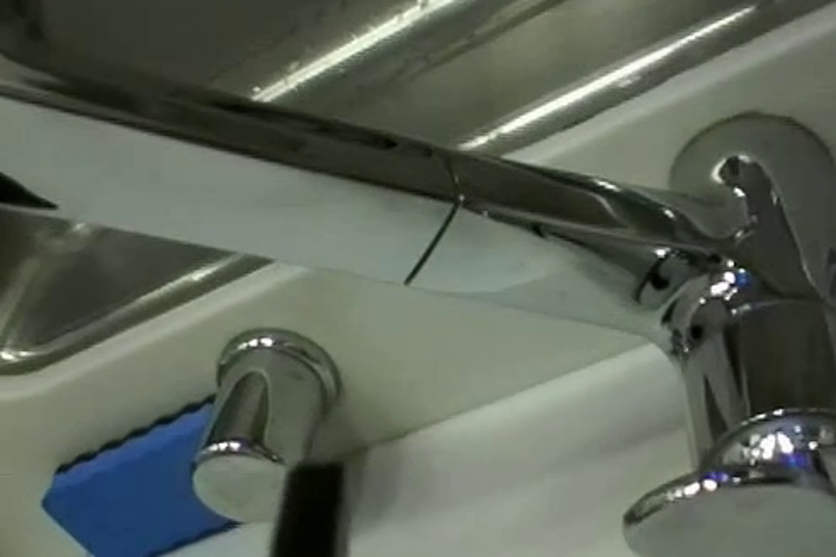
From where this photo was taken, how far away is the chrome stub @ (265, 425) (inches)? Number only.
19.0

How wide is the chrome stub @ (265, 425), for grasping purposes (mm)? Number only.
42

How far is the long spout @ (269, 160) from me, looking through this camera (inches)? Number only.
11.5

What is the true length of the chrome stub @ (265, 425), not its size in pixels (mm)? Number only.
81

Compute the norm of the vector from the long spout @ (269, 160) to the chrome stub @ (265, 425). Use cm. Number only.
20.3

